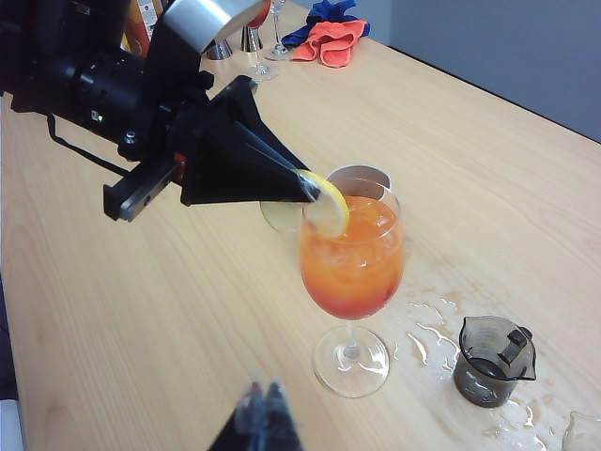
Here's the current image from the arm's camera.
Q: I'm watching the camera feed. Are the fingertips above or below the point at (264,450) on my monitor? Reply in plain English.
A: The fingertips appear above the point at (264,450) in the photo.
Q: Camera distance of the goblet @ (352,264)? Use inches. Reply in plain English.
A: Seen from the camera, the goblet @ (352,264) lies at a depth of 10.6 in.
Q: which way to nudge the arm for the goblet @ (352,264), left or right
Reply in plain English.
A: The lateral correction needed for the goblet @ (352,264) is to the right.
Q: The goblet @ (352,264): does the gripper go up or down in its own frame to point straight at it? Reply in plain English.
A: In the tool frame, the vertical direction toward the goblet @ (352,264) is down.
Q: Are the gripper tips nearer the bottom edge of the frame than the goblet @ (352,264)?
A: Yes.
